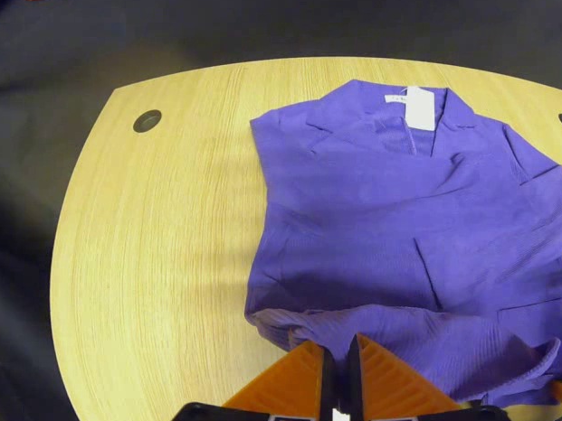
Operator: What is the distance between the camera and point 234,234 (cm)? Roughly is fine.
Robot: 36cm
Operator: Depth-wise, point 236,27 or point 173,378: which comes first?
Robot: point 173,378
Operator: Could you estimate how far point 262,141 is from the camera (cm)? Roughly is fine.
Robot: 40cm
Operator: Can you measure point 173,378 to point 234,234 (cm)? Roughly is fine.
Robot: 23cm
